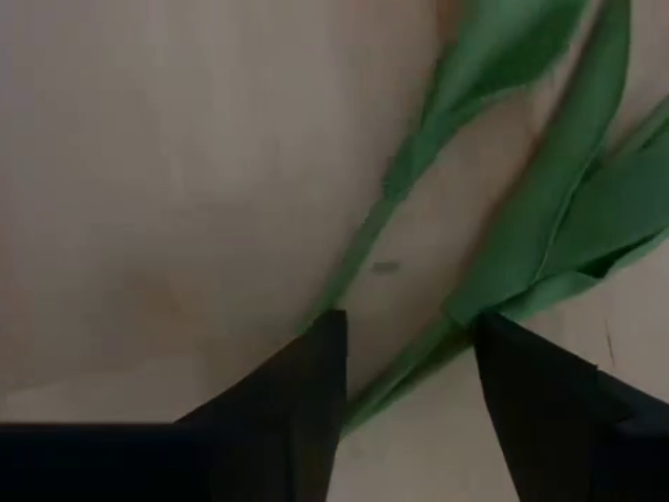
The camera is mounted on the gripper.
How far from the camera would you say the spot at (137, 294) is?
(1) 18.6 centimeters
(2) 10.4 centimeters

2

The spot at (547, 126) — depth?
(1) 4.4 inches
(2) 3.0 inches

1

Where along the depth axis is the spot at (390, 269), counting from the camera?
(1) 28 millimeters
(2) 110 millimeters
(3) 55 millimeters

2

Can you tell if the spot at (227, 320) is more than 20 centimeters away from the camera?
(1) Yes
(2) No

2

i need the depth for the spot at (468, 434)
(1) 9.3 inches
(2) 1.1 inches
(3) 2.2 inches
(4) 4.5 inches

4

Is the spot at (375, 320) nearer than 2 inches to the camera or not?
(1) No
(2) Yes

1

